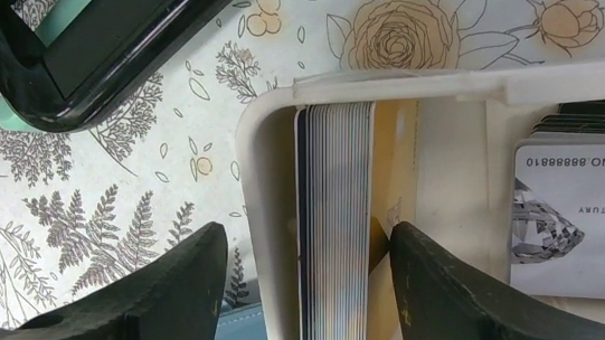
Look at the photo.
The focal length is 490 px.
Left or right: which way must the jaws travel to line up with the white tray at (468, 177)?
right
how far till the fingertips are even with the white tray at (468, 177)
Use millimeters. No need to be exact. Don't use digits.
thirty millimetres
